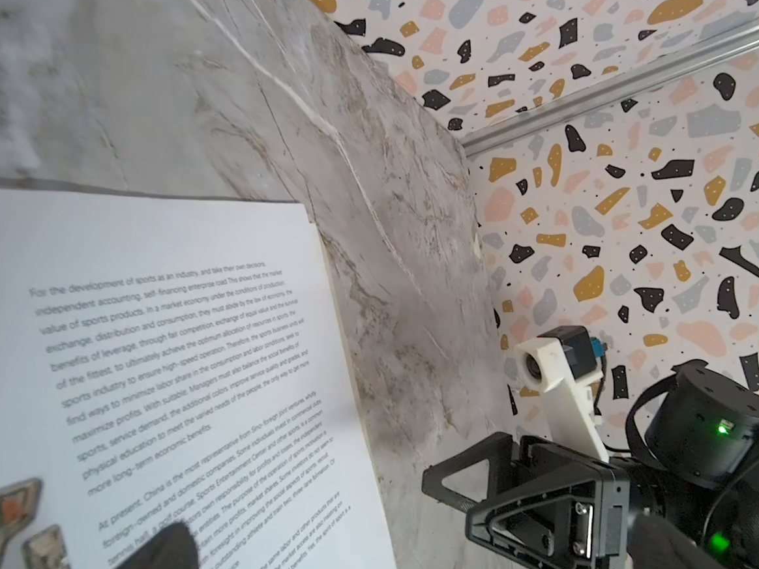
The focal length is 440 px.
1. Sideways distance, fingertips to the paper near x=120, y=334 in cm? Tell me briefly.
Maybe 12.2 centimetres left.
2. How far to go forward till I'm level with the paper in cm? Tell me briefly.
About 10.0 centimetres.
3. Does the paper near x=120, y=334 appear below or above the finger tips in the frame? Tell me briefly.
In the frame, the paper near x=120, y=334 is above the finger tips.
